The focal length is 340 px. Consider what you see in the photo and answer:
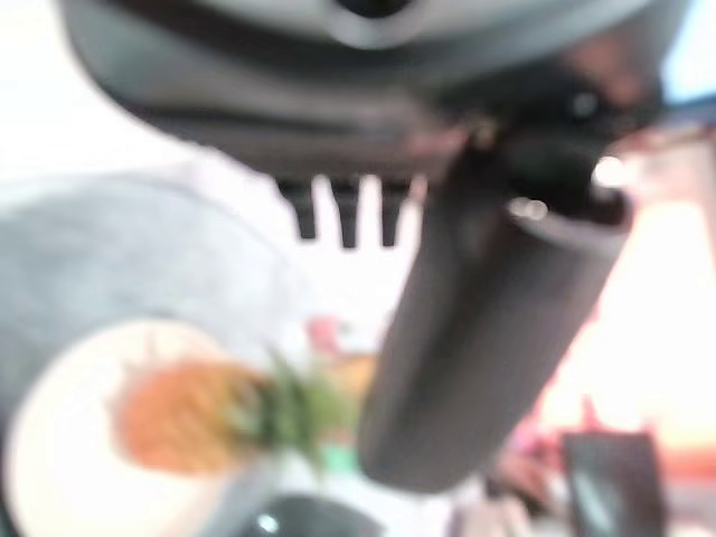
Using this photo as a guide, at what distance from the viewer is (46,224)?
246mm

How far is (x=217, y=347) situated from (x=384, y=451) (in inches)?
12.66

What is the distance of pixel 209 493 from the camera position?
0.29 metres

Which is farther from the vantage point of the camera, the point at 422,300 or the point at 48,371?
the point at 48,371

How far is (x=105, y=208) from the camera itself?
282mm

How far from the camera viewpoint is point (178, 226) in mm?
338

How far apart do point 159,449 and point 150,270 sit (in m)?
0.15

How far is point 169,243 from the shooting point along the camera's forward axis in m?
0.33

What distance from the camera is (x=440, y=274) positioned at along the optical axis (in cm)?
5.6

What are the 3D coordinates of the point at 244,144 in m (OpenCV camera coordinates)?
(-0.020, -0.021, 0.052)

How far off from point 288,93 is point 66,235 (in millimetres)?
311

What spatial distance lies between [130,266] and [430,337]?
322 mm

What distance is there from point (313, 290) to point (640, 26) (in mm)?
495

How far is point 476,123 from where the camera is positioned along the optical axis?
4.9cm

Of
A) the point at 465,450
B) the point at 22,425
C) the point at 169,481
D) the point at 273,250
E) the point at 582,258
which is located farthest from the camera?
the point at 273,250

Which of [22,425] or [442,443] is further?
[22,425]

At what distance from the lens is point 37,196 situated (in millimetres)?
243

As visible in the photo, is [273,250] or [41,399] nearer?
[41,399]

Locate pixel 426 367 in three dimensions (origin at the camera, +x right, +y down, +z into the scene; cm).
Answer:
(1.0, 1.6, 6.4)

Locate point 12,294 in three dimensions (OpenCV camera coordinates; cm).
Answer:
(-24.4, 0.9, 22.4)

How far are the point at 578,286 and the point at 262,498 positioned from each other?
448 millimetres

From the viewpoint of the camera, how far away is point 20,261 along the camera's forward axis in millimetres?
230

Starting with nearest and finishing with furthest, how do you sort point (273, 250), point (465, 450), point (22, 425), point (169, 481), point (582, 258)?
point (582, 258)
point (465, 450)
point (22, 425)
point (169, 481)
point (273, 250)
